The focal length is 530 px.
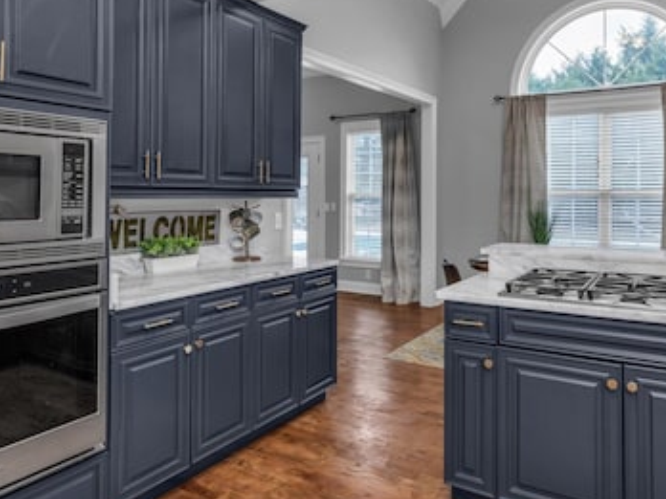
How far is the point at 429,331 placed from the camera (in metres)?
5.21

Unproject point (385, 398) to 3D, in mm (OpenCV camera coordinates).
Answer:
(365, 965, 3610)

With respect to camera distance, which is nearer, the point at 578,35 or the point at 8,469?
the point at 8,469

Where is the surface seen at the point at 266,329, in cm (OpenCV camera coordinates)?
(-34, 42, 299)

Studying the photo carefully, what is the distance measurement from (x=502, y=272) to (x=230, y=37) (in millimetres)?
1972

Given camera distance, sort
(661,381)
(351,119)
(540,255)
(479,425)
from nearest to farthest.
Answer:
1. (661,381)
2. (479,425)
3. (540,255)
4. (351,119)

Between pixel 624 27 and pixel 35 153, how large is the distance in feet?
17.8

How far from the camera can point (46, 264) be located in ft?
6.56

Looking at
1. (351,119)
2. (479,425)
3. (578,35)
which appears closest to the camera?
(479,425)

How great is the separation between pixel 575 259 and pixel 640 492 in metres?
1.07

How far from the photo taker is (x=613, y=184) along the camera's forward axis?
5.30 metres

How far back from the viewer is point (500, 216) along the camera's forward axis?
5779 millimetres

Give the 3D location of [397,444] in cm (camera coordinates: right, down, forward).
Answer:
(36, 104, 298)

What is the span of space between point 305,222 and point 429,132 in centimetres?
234

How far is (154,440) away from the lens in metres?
2.47

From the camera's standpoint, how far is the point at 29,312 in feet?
6.45

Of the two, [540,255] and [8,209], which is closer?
[8,209]

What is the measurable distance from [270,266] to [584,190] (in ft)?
12.5

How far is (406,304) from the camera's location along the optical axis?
21.2ft

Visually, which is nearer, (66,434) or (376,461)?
(66,434)

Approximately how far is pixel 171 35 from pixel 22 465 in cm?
191

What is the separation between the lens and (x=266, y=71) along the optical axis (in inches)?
126

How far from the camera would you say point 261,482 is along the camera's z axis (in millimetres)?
2654
